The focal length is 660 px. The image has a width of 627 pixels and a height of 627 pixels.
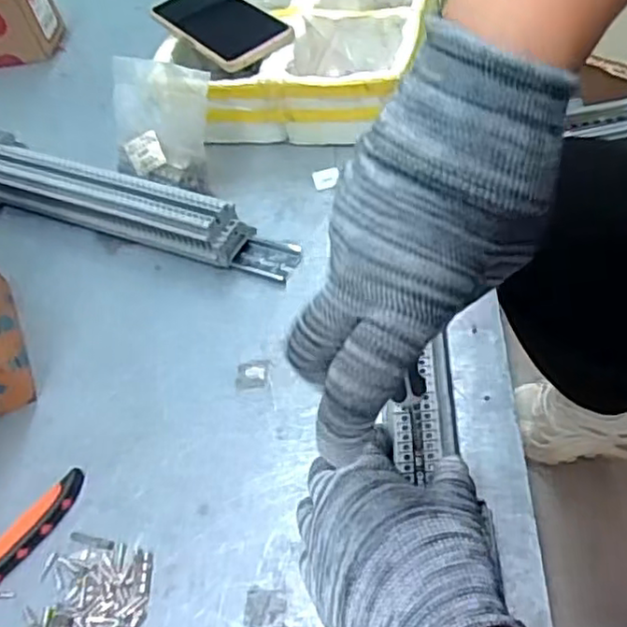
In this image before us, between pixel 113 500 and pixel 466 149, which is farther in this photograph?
pixel 113 500

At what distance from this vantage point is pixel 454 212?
0.222m

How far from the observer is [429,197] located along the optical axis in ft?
0.733

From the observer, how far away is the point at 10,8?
30.97 inches

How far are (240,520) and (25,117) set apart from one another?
2.147 ft

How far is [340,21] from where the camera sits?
645mm

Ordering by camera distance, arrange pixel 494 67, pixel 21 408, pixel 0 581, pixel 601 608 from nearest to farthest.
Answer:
pixel 494 67 → pixel 0 581 → pixel 21 408 → pixel 601 608

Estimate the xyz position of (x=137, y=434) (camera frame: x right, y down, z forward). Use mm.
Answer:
(-117, 83, 486)

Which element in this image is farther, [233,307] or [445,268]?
[233,307]

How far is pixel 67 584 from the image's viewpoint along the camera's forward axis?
1.411ft

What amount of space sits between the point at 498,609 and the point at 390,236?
0.150 meters

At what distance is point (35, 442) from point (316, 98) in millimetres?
352

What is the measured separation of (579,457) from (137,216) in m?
0.597

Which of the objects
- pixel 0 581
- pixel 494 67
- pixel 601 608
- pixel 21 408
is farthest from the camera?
pixel 601 608

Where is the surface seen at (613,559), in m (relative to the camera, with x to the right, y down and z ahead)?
(0.355, 0.290, 0.741)

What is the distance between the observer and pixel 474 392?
1.447ft

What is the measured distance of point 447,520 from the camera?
0.286 metres

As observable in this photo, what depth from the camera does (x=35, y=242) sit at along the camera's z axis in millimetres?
627

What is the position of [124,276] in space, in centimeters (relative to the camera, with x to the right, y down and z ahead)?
(-15.2, -3.3, 57.9)

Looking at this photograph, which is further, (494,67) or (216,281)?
(216,281)

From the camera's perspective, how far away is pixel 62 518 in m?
0.458

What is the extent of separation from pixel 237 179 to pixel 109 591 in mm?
365

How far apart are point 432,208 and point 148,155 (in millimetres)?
431
